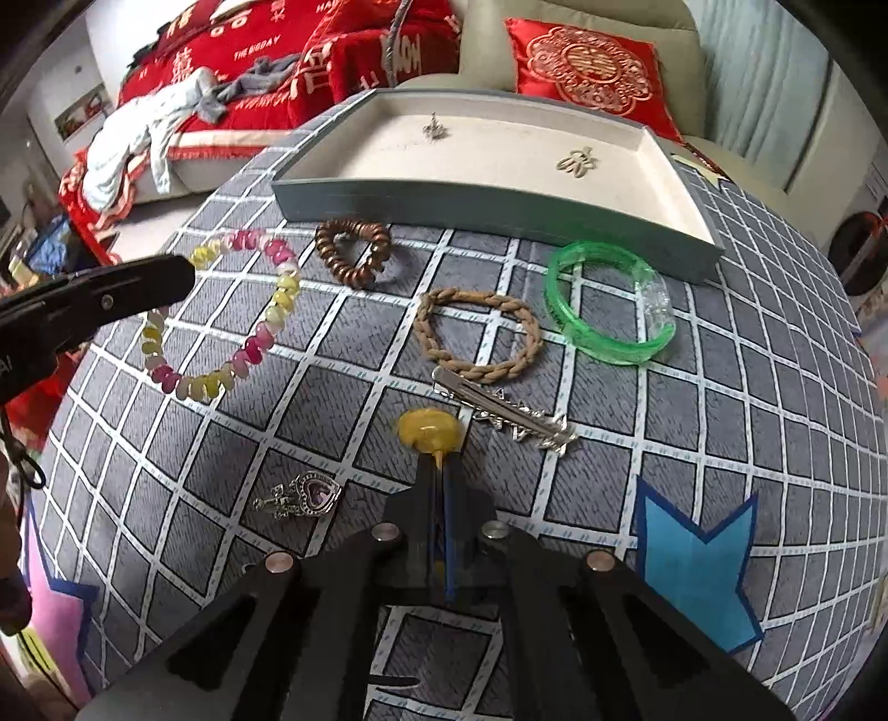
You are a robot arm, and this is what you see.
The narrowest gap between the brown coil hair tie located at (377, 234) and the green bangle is 8 centimetres.
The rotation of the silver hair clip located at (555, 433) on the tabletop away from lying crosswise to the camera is 23 degrees.
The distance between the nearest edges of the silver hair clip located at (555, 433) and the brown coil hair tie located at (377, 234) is 6 centimetres.
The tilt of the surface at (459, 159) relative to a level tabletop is 0 degrees.
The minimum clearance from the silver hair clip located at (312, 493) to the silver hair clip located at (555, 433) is 6 centimetres.
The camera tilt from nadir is 30 degrees.
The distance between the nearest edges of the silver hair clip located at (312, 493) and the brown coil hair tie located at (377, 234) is 9 centimetres.
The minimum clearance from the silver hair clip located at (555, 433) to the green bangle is 3 centimetres.
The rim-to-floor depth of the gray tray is 3 centimetres.
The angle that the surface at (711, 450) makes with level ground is 0 degrees.
